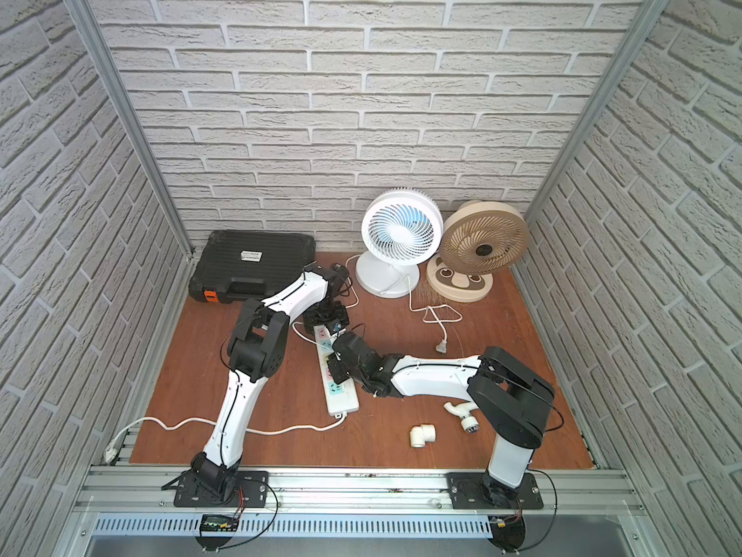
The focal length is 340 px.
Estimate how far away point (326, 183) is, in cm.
106.0
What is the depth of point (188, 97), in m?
0.86
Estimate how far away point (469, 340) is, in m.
1.01
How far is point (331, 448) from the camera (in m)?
0.81
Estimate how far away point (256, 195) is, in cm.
108.6
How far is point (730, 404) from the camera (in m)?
0.57
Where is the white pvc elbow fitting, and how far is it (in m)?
(420, 435), 0.809 m
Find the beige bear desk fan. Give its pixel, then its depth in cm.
(481, 239), 91.8 cm
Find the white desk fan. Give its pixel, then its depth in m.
(402, 228), 0.904 m
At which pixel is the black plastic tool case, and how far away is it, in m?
(233, 266), 1.099 m
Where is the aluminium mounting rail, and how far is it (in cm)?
(299, 491), 77.2 cm
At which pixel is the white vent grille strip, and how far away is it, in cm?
(251, 526), 71.8 cm
